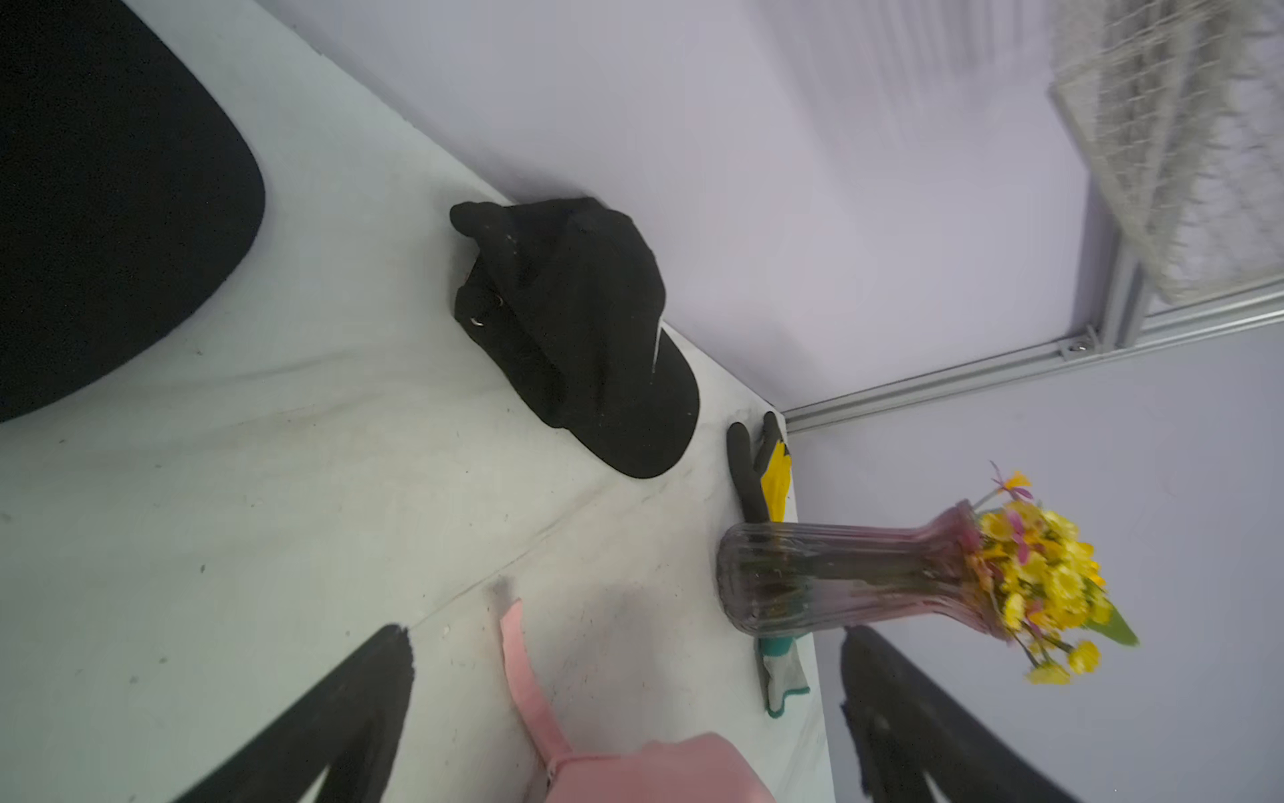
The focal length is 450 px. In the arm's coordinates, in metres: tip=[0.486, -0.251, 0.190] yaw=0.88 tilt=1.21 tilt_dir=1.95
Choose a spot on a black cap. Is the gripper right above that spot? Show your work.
Black cap: pixel (559, 299)
Going straight down, the gripper lands at: (316, 655)
Offset right in the image ≈ 0.044 m
Offset up in the image ≈ 0.162 m
Image right, in the arm's axes = (cos(yaw), sin(yaw)) = (cos(0.88), sin(0.88)) = (0.637, 0.771)
Image up, in the arm's axes = (-sin(yaw), cos(yaw)) = (-0.771, 0.637)
Move = offset right · image right + offset up · image up = 0.044 · (0.637, 0.771) + 0.162 · (-0.771, 0.637) = (-0.097, 0.137) m
Target = tip + move = (0.486, -0.251) + (-0.097, 0.137) = (0.389, -0.114) m
Distance to move = √((-0.097)² + 0.137²) = 0.168 m
Lined up (within 0.02 m)? 0.168 ≥ 0.02, so no
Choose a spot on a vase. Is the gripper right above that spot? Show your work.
Vase: pixel (804, 578)
Going straight down, the gripper lands at: (316, 655)
Offset right in the image ≈ 0.347 m
Offset up in the image ≈ 0.057 m
Image right, in the arm's axes = (cos(yaw), sin(yaw)) = (cos(0.88), sin(0.88)) = (0.637, 0.771)
Image up, in the arm's axes = (-sin(yaw), cos(yaw)) = (-0.771, 0.637)
Move = offset right · image right + offset up · image up = 0.347 · (0.637, 0.771) + 0.057 · (-0.771, 0.637) = (0.177, 0.304) m
Target = tip + move = (0.486, -0.251) + (0.177, 0.304) = (0.663, 0.053) m
Distance to move = √(0.177² + 0.304²) = 0.352 m
Lined up (within 0.02 m)? 0.352 ≥ 0.02, so no
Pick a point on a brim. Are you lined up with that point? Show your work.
Brim: pixel (639, 441)
Going straight down, the gripper lands at: (316, 655)
Offset right in the image ≈ 0.186 m
Offset up in the image ≈ 0.144 m
Image right, in the arm's axes = (cos(yaw), sin(yaw)) = (cos(0.88), sin(0.88)) = (0.637, 0.771)
Image up, in the arm's axes = (-sin(yaw), cos(yaw)) = (-0.771, 0.637)
Move = offset right · image right + offset up · image up = 0.186 · (0.637, 0.771) + 0.144 · (-0.771, 0.637) = (0.007, 0.235) m
Target = tip + move = (0.486, -0.251) + (0.007, 0.235) = (0.493, -0.016) m
Distance to move = √(0.007² + 0.235²) = 0.235 m
Lined up (within 0.02 m)? 0.235 ≥ 0.02, so no
